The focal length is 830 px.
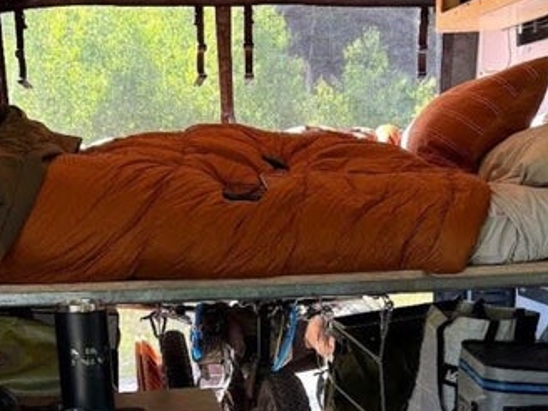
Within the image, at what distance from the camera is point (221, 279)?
1.89 meters

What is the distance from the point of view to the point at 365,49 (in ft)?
11.5

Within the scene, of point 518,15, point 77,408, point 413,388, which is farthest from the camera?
point 518,15

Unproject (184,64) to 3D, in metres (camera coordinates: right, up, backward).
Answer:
(-0.36, 0.57, -3.37)

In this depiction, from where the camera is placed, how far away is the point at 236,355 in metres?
2.50

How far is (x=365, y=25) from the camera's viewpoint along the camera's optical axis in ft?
11.4

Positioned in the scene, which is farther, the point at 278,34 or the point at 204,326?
the point at 278,34

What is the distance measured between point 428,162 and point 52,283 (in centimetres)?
110

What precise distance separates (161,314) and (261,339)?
0.42m

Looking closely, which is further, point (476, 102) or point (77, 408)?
point (476, 102)

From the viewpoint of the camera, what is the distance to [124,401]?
1893 millimetres

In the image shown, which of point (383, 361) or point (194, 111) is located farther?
point (194, 111)

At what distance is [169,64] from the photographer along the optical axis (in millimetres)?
3364

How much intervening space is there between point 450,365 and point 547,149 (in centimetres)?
62

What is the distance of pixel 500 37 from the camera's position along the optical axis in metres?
3.36

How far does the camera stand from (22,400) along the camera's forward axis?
199 cm

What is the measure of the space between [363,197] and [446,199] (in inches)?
7.8

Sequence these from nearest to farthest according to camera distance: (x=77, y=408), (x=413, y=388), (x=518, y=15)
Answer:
(x=77, y=408) < (x=413, y=388) < (x=518, y=15)

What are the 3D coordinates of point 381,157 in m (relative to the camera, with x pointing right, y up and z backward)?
(0.29, 0.12, -2.23)

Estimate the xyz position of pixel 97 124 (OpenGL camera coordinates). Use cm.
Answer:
(-71, 32, -332)

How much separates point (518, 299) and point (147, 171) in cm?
173

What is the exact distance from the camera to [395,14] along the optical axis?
11.5 feet

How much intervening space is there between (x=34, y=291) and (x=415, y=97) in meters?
2.17
